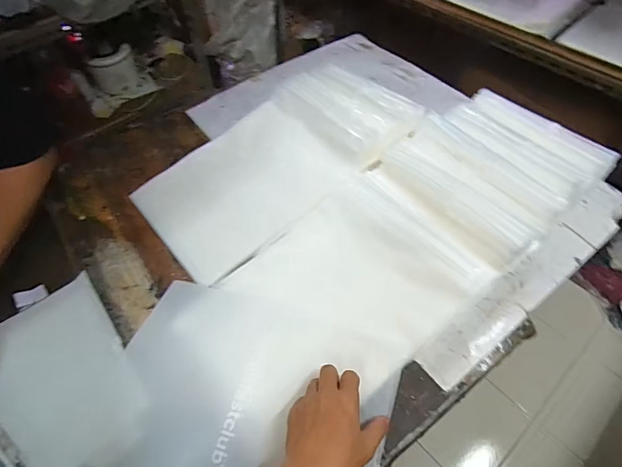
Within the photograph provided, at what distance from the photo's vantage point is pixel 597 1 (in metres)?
1.243

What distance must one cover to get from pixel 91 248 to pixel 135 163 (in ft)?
0.594

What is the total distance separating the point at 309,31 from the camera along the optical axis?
2114 millimetres

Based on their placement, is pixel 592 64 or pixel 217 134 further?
pixel 592 64

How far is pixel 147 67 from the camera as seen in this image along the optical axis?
1691 millimetres

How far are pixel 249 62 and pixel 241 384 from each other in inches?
73.27

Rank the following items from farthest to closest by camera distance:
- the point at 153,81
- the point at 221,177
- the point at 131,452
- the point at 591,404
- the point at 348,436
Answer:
the point at 153,81, the point at 591,404, the point at 221,177, the point at 131,452, the point at 348,436

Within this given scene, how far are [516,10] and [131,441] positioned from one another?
1.513 m

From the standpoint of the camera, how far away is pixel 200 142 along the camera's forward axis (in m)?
0.798

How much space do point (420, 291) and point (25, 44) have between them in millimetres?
1402

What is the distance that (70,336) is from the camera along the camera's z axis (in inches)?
21.88

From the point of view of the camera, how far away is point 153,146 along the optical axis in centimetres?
77.3

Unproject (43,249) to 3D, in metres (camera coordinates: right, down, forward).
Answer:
(-0.444, 0.027, 0.672)

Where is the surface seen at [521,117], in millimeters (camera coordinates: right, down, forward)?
(368, -203, 707)

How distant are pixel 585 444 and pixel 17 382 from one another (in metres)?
1.399

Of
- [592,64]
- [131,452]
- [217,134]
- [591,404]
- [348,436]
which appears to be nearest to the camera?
[348,436]

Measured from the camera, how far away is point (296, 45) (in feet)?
7.046

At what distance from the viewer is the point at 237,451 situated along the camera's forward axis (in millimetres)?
465

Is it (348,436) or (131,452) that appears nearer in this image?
(348,436)

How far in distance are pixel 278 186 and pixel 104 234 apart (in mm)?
301

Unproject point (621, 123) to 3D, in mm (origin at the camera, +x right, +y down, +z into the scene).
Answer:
(1167, -415, 1519)

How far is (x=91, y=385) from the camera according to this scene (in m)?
0.510

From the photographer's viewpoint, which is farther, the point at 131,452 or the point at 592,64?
the point at 592,64
